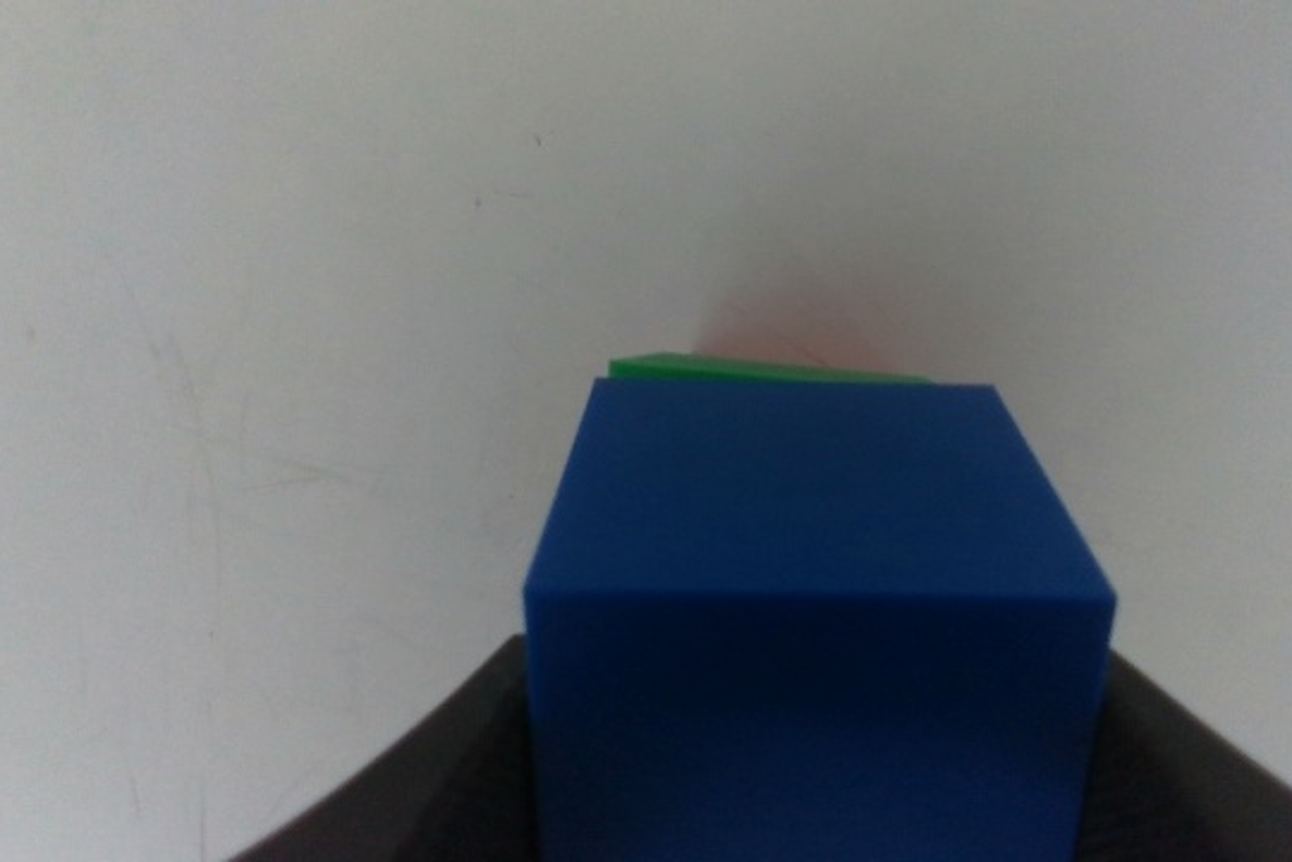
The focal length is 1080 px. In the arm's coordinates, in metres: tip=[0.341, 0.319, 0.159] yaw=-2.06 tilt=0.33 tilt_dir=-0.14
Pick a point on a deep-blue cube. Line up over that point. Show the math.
Deep-blue cube: at (821, 599)
Where the gripper would land: (800, 717)
Gap right in the picture ≈ 0.003 m
Gap up in the picture ≈ 0.018 m
Picture right, in the arm's axes = (cos(yaw), sin(yaw)) = (cos(-2.06), sin(-2.06)) = (-0.470, -0.883)
Picture up, in the arm's axes = (-sin(yaw), cos(yaw)) = (0.883, -0.470)
Move = gap right × picture right + gap up × picture up = 0.003 × (-0.470, -0.883) + 0.018 × (0.883, -0.470) = (0.014, -0.011) m
New position = tip + move = (0.341, 0.319) + (0.014, -0.011) = (0.355, 0.308) m
Distance to move = √(0.014² + (-0.011)²) = 0.018 m
Lined up before moving (within 0.02 m)? 0.018 < 0.02, so yes
